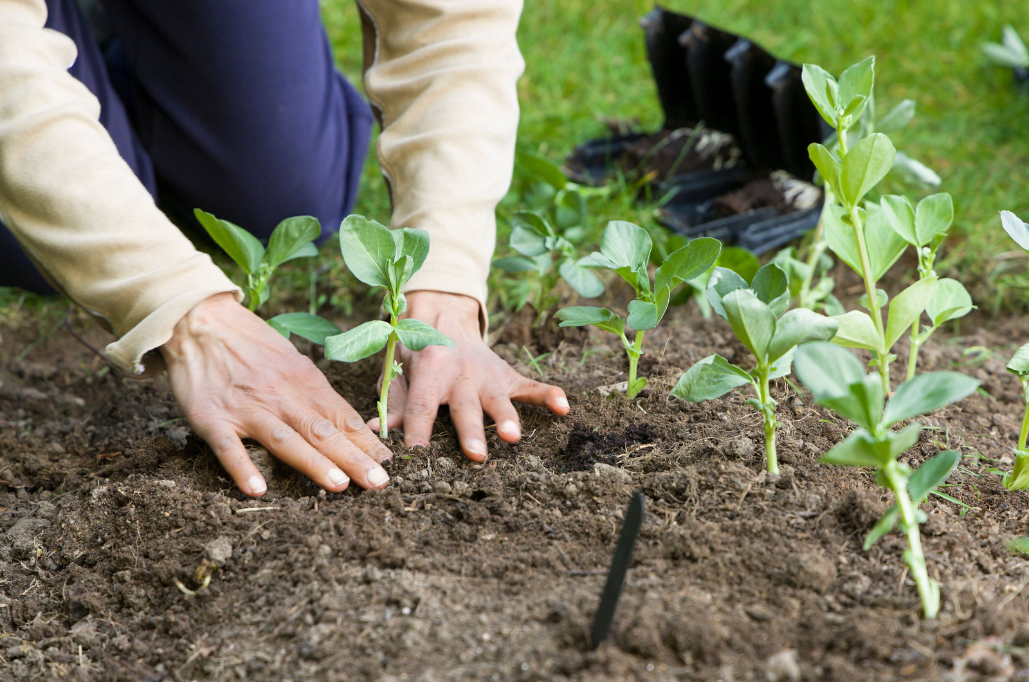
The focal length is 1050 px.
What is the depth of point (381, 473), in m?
0.723
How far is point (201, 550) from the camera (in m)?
0.683
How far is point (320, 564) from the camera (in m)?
0.658
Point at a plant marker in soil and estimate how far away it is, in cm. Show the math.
Location: (619, 571)
Opposite edges: (591, 649), (641, 493)
Size in the image = √((641 − 591)² + (649 − 493)²) = 164 px
Actual size ≈ 8.9 cm
Distance = focal length × actual size ÷ size in the image = 1050 × 8.9 ÷ 164 = 57.0 cm
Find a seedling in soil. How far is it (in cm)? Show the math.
Location: (862, 222)
Opposite edges: (824, 70), (889, 388)
Size in the image = √((889 − 824)² + (388 − 70)²) = 325 px
Actual size ≈ 22.2 cm
Distance = focal length × actual size ÷ size in the image = 1050 × 22.2 ÷ 325 = 71.7 cm
